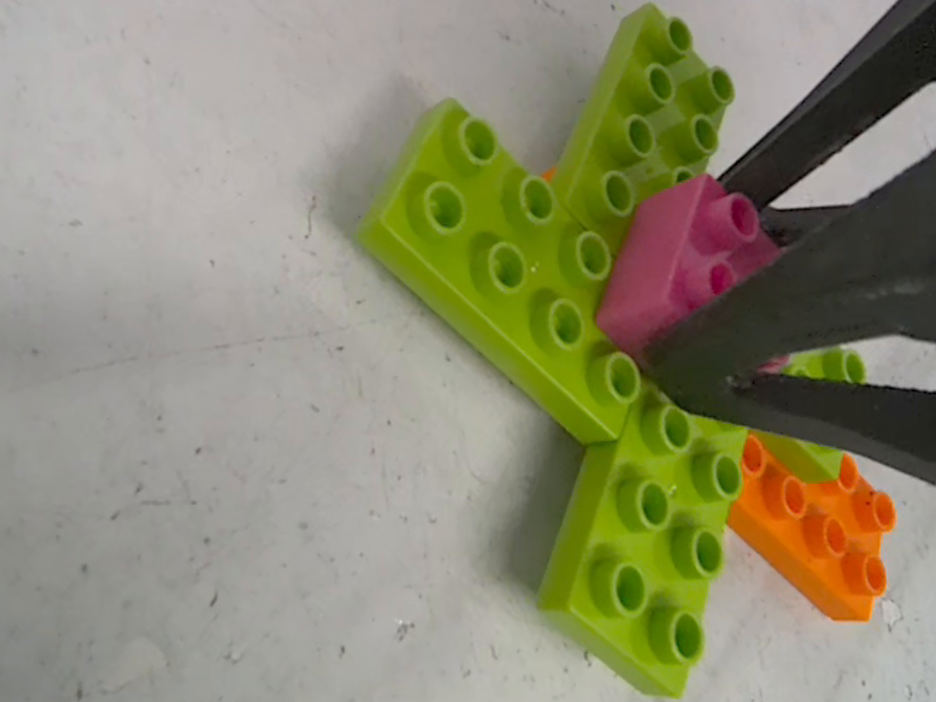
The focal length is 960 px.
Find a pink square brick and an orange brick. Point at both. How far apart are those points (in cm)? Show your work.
Pink square brick: at (672, 255), depth ≈ 18.2 cm
Orange brick: at (819, 536), depth ≈ 21.4 cm
Offset across the image ≈ 7.3 cm
Depth offset = 21.4 - 18.2 = 3.2 cm
Total distance = √(offset across the image² + depth offset²) = √(7.3² + 3.2²) = 8.0 cm
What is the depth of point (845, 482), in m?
0.222
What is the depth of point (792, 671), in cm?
22.6
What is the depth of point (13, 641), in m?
0.131
